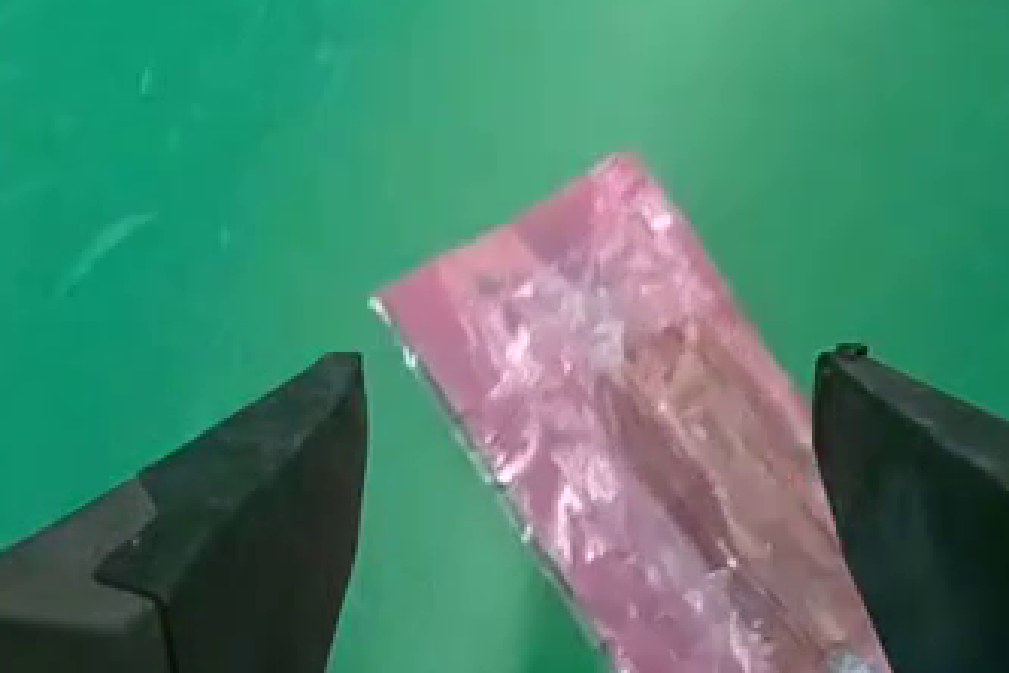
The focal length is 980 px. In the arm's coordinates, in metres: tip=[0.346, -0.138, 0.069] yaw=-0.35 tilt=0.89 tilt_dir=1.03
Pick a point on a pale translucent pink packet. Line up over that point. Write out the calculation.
Pale translucent pink packet: pixel (628, 410)
Going straight down, the gripper lands at: (468, 535)
Offset right in the image ≈ 0.030 m
Offset up in the image ≈ 0.025 m
Image right, in the arm's axes = (cos(yaw), sin(yaw)) = (cos(-0.35), sin(-0.35)) = (0.939, -0.343)
Image up, in the arm's axes = (-sin(yaw), cos(yaw)) = (0.343, 0.939)
Move = offset right × image right + offset up × image up = 0.030 × (0.939, -0.343) + 0.025 × (0.343, 0.939) = (0.037, 0.013) m
Target = tip + move = (0.346, -0.138) + (0.037, 0.013) = (0.383, -0.125) m
Distance to move = √(0.037² + 0.013²) = 0.039 m
Lined up already (within 0.02 m)? 0.039 ≥ 0.02, so no
